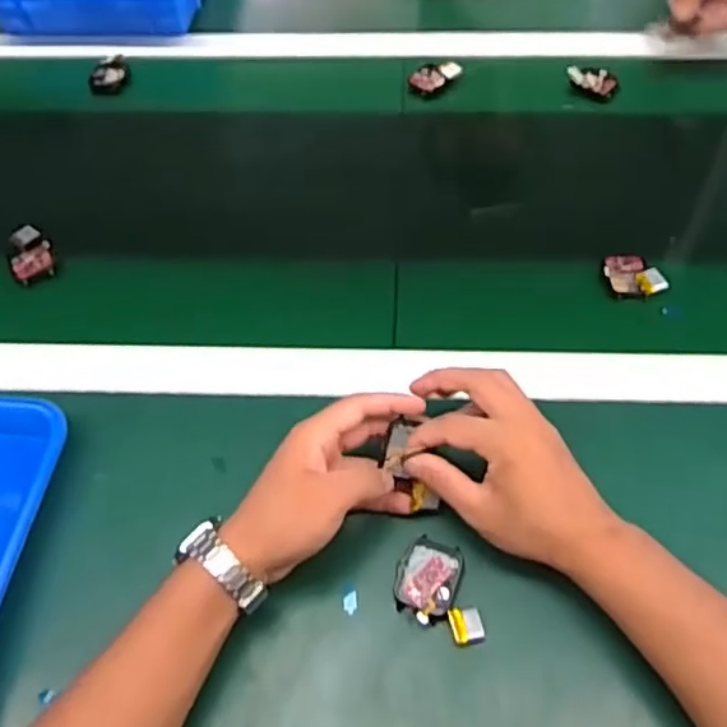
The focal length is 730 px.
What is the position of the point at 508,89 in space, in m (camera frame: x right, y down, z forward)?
(0.154, -0.290, 0.736)

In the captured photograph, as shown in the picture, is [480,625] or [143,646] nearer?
[143,646]

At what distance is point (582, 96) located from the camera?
731 millimetres

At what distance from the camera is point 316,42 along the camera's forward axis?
81.0cm

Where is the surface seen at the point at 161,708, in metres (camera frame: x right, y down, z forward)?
(-0.106, 0.181, 0.412)

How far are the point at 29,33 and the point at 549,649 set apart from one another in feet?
2.704

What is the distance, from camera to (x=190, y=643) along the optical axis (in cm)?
41.9

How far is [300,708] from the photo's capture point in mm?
444

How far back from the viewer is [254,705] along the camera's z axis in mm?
444

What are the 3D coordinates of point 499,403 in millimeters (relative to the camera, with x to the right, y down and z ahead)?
(86, 24, 458)

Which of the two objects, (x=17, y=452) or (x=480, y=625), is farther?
(x=17, y=452)

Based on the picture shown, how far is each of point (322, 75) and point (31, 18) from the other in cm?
33.6

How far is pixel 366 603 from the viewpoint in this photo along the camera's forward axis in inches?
18.60

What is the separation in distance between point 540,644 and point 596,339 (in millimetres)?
256

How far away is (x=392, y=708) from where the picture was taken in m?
0.443

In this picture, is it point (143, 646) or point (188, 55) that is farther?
point (188, 55)

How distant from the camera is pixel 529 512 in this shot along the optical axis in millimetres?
427

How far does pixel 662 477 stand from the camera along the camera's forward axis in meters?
0.510

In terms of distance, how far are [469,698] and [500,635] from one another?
0.127ft

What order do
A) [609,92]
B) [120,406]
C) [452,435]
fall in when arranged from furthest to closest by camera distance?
1. [609,92]
2. [120,406]
3. [452,435]

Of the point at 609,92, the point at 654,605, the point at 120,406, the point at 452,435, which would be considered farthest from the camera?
the point at 609,92

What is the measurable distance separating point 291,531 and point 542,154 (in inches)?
36.98

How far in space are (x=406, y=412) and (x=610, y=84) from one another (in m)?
0.463
